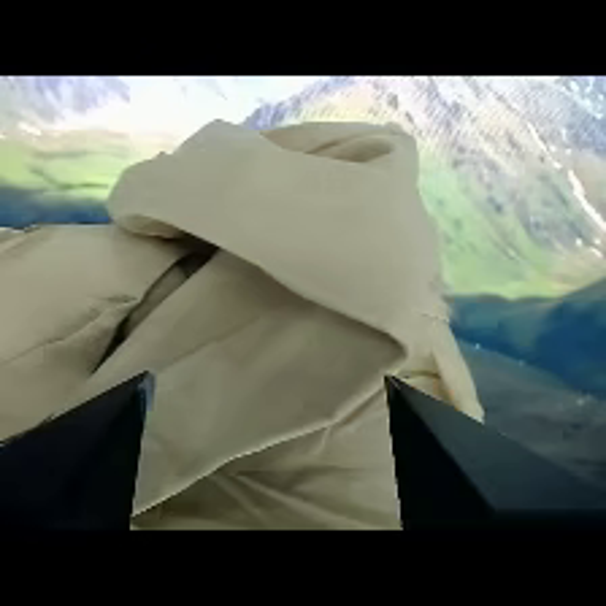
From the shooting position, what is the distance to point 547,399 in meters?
0.340

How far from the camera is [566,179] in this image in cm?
30.4

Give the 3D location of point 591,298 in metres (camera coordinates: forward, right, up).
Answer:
(0.321, 0.170, 0.019)

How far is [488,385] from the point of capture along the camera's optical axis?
13.38 inches

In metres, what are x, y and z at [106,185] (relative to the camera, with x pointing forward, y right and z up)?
(0.317, -0.079, 0.077)

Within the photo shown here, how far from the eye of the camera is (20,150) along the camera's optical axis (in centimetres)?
31.5

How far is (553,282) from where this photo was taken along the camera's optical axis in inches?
12.60

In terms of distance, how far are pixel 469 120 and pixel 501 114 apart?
0.015 m

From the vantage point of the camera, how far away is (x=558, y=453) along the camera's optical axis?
1.147 ft

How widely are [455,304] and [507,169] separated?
0.234ft

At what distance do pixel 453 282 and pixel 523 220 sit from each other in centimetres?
4.5

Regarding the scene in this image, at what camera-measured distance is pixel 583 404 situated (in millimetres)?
340

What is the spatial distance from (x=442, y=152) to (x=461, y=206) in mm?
28

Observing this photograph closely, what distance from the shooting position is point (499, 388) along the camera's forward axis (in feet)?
1.116

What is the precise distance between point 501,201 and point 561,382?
106 mm

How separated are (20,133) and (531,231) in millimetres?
262

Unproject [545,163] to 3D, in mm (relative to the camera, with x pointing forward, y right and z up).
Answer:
(302, 137, 84)

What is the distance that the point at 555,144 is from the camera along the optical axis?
299 mm
